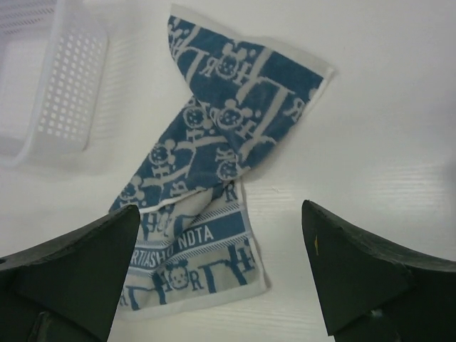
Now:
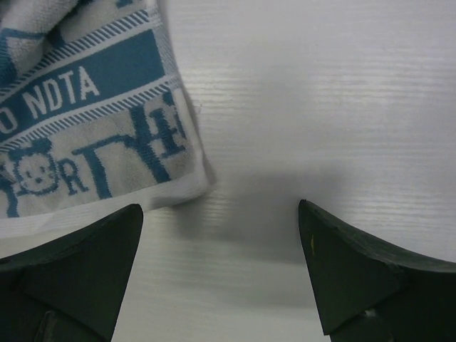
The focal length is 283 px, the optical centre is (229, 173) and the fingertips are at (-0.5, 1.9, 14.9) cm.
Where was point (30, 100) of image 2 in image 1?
[180, 240]
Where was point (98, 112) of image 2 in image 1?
[212, 247]
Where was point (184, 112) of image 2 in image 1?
[254, 249]
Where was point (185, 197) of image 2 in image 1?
[254, 293]
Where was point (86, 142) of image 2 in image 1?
[206, 262]
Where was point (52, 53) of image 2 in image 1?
[195, 220]
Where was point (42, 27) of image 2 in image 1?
[195, 212]
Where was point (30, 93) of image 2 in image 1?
[180, 237]
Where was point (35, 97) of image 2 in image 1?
[182, 239]
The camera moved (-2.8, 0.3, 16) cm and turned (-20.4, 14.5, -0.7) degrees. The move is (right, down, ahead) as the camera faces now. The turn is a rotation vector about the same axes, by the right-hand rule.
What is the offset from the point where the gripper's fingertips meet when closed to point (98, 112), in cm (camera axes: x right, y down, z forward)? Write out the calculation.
Match in image 1: (212, 247)
Lens distortion: small
With the camera's turn undone = (212, 247) rotated by (20.4, -14.5, 0.7) degrees = (138, 144)
Disparity in x = 138 - 98 = 40 px
Pixels from centre = 138 - 229 = -91 px
Depth = (focal length * move right - pixels from centre * move ahead) / disparity = (283 * (-2.8) - (-91) * 16) / 40 = (-792.4 - (-1456)) / 40 = 663.6 / 40 = 16.6 cm
Right of the camera = (x - centre x) * depth / focal length = (98 - 229) * 16.6 / 283 = -7.7 cm
Down from the camera = (y - centre y) * depth / focal length = (112 - 173) * 16.6 / 283 = -3.6 cm
Offset = (right, down, depth) - fingertips = (-7.7, -3.6, 16.6) - (-0.5, 1.9, 14.9) = (-7.2, -5.5, 1.7) cm
Between the fingers? no
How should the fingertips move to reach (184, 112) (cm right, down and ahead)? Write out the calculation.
Match in image 1: (254, 249)
Lens distortion: small
With the camera's turn undone = (254, 249) rotated by (20.4, -14.5, 0.7) degrees = (181, 146)
Disparity in y = 146 - 112 = 34 px
Pixels from centre = 146 - 173 = -27 px
Depth = (focal length * move down - pixels from centre * move ahead) / disparity = (283 * 0.3 - (-27) * 16) / 34 = (84.9 - (-432)) / 34 = 516.9 / 34 = 15.2 cm
Right of the camera = (x - centre x) * depth / focal length = (184 - 229) * 15.2 / 283 = -2.4 cm
Down from the camera = (y - centre y) * depth / focal length = (112 - 173) * 15.2 / 283 = -3.3 cm
Offset = (right, down, depth) - fingertips = (-2.4, -3.3, 15.2) - (-0.5, 1.9, 14.9) = (-1.9, -5.2, 0.3) cm
Between the fingers? no
